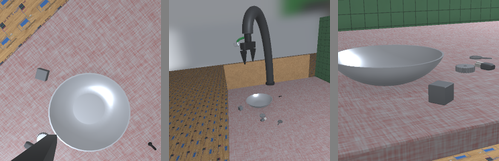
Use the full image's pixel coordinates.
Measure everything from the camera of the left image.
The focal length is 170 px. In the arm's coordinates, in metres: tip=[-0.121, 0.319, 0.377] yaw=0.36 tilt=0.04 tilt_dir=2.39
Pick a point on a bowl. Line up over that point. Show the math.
Bowl: at (89, 112)
Spot straight below the gripper: (98, 82)
Error right in the image ≈ -0.021 m
Error up in the image ≈ -0.078 m
Image right, in the arm's axes = (cos(yaw), sin(yaw)) = (cos(0.36), sin(0.36)) = (0.936, 0.352)
Image up, in the arm's axes = (-sin(yaw), cos(yaw)) = (-0.352, 0.936)
Move = error right × image right + error up × image up = -0.021 × (0.936, 0.352) + (-0.078) × (-0.352, 0.936) = (0.008, -0.080) m
Goal = tip + move = (-0.121, 0.319) + (0.008, -0.080) = (-0.113, 0.239) m
Length of the move = √(0.008² + (-0.080)²) = 0.080 m
Lined up to begin with (within 0.02 m)? 0.080 ≥ 0.02, so no
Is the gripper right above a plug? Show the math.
Plug: at (28, 145)
Spot straight below the gripper: (98, 82)
Error right in the image ≈ -0.179 m
Error up in the image ≈ -0.164 m
Image right, in the arm's axes = (cos(yaw), sin(yaw)) = (cos(0.36), sin(0.36)) = (0.936, 0.352)
Image up, in the arm's axes = (-sin(yaw), cos(yaw)) = (-0.352, 0.936)
Move = error right × image right + error up × image up = -0.179 × (0.936, 0.352) + (-0.164) × (-0.352, 0.936) = (-0.110, -0.217) m
Goal = tip + move = (-0.121, 0.319) + (-0.110, -0.217) = (-0.231, 0.102) m
Length of the move = √((-0.110)² + (-0.217)²) = 0.243 m
Lined up (within 0.02 m)? 0.243 ≥ 0.02, so no
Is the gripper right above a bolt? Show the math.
Bolt: at (150, 145)
Spot straight below the gripper: (98, 82)
Error right in the image ≈ 0.136 m
Error up in the image ≈ -0.163 m
Image right, in the arm's axes = (cos(yaw), sin(yaw)) = (cos(0.36), sin(0.36)) = (0.936, 0.352)
Image up, in the arm's axes = (-sin(yaw), cos(yaw)) = (-0.352, 0.936)
Move = error right × image right + error up × image up = 0.136 × (0.936, 0.352) + (-0.163) × (-0.352, 0.936) = (0.185, -0.105) m
Goal = tip + move = (-0.121, 0.319) + (0.185, -0.105) = (0.064, 0.214) m
Length of the move = √(0.185² + (-0.105)²) = 0.213 m
Lined up (within 0.02 m)? 0.213 ≥ 0.02, so no
